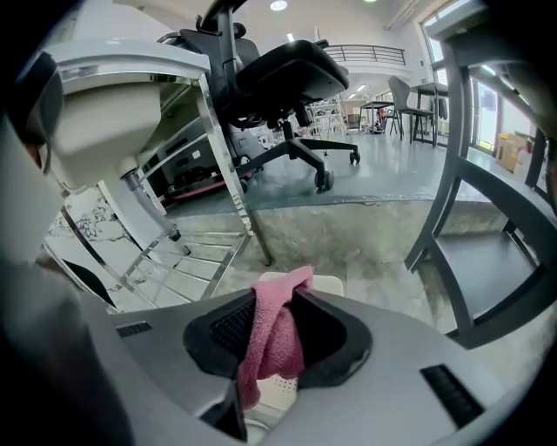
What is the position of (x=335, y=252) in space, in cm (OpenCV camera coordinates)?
(21.2, 10.5, 46.9)

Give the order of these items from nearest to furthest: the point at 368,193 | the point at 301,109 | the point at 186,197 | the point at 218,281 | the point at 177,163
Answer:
the point at 218,281 → the point at 368,193 → the point at 301,109 → the point at 177,163 → the point at 186,197

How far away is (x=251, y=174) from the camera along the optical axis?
763 millimetres

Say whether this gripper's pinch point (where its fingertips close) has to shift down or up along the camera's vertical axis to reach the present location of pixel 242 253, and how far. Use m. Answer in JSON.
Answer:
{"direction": "down", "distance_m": 0.035}

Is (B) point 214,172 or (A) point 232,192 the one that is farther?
(B) point 214,172

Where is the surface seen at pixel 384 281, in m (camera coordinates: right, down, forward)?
(0.391, 0.214, 0.390)

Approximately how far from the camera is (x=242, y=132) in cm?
70.1

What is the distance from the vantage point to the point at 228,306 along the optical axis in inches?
2.89

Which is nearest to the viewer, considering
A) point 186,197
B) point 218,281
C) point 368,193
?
point 218,281

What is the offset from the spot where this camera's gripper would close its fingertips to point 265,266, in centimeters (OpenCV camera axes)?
(-5.9, 14.1, 48.6)

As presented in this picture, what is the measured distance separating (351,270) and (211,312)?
21.16 inches

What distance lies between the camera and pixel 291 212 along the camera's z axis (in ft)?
1.35

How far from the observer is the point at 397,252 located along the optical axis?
39.1cm

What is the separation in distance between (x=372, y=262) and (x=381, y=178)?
330 mm

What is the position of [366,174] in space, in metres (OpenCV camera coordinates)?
(0.349, -0.198, 0.449)

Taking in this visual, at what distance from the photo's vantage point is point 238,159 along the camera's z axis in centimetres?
68.6

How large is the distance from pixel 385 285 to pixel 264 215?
51.5 cm

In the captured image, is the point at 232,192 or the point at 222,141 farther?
the point at 232,192

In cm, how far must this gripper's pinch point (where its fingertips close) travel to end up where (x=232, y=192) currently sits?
34.7

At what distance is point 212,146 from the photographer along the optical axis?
0.30m

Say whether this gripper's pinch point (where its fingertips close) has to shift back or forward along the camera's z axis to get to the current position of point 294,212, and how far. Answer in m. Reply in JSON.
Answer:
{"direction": "forward", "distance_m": 0.303}

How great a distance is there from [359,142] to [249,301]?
1762 mm

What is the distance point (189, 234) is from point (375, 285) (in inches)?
33.37

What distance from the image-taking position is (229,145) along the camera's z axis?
24.23 inches

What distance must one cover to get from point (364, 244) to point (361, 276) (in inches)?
5.28

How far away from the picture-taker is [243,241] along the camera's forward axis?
15.87 inches

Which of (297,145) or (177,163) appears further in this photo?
(177,163)
